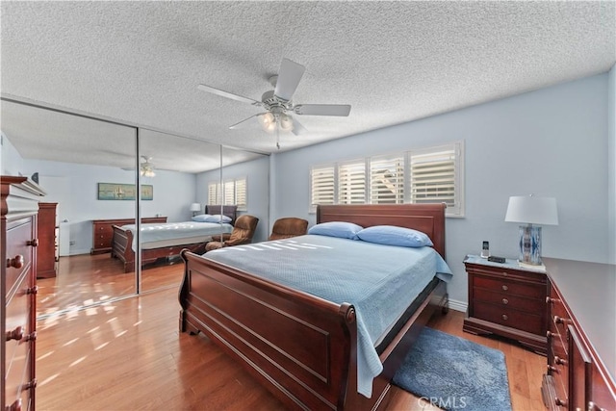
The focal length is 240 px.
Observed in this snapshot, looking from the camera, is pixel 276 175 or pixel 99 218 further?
pixel 276 175

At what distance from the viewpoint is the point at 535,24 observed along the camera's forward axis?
1.55 meters

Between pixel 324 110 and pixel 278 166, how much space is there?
3.08 metres

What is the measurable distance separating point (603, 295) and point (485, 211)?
1646 millimetres

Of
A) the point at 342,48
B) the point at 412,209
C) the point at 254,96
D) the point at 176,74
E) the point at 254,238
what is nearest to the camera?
the point at 342,48

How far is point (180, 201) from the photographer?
4043 mm

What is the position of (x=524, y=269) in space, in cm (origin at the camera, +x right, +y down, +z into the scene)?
(191, 57, 210)

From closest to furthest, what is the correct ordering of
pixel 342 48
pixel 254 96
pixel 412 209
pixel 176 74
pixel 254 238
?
pixel 342 48 < pixel 176 74 < pixel 254 96 < pixel 412 209 < pixel 254 238

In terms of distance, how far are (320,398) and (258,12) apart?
7.41ft

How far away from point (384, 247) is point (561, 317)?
1.56 m

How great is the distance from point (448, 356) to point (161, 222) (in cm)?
409

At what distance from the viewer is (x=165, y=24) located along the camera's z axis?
155 cm

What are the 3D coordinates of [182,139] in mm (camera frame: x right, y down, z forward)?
(-2008, -1062, 3803)

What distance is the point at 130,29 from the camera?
159cm

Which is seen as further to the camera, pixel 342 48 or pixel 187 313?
pixel 187 313

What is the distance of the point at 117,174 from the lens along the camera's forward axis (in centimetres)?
337

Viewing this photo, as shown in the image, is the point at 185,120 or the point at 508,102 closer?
the point at 508,102

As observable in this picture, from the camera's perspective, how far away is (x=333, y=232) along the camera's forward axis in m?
3.51

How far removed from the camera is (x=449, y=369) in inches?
72.9

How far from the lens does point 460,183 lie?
2.88m

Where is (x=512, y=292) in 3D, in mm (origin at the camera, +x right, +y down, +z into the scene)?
(1874, 794, 2180)

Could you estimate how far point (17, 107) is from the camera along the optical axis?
2.54 metres

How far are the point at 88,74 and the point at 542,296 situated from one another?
4.42 meters
